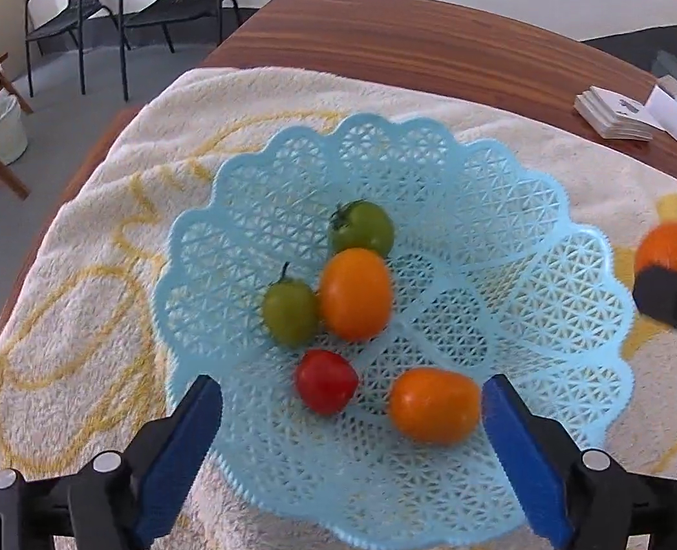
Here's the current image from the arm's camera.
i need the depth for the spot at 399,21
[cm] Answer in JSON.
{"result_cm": 45.2}
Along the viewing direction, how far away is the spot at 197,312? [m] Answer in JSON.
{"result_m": 0.163}
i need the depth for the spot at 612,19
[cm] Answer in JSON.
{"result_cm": 120.6}
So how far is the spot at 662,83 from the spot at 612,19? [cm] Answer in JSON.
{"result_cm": 149.4}
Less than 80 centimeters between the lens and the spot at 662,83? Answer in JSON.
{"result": true}
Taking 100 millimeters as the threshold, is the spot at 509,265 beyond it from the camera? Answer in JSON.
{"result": true}
